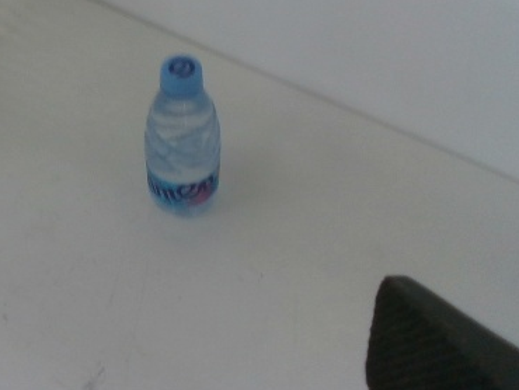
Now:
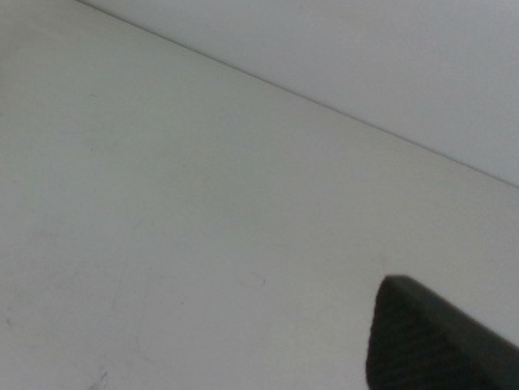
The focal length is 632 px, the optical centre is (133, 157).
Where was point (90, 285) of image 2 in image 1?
[87, 279]
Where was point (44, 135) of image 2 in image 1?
[40, 127]
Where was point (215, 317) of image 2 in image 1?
[213, 310]
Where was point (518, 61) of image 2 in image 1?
[518, 51]
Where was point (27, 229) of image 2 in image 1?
[24, 222]
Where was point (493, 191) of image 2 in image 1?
[491, 182]
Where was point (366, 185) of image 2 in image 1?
[365, 177]
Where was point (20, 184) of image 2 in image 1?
[16, 177]
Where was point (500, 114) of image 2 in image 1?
[499, 105]
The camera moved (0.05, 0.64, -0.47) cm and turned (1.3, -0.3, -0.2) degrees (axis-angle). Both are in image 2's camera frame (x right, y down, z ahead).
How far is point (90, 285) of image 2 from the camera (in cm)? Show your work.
In image 1: (87, 279)
Lens distortion: small
With the camera's turn undone = (87, 279) rotated by (-1.3, 0.3, 0.2) degrees = (90, 294)
Shift in y = 294 - 285 = 9 px, too small to triangulate
Depth by eye ≈ 55.4 cm
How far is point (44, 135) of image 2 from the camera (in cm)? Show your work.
In image 1: (40, 127)
Lens distortion: small
With the camera's turn undone = (40, 127) rotated by (-1.3, 0.3, 0.2) degrees = (44, 141)
Shift in y = 141 - 135 = 6 px, too small to triangulate
Depth by eye ≈ 66.5 cm
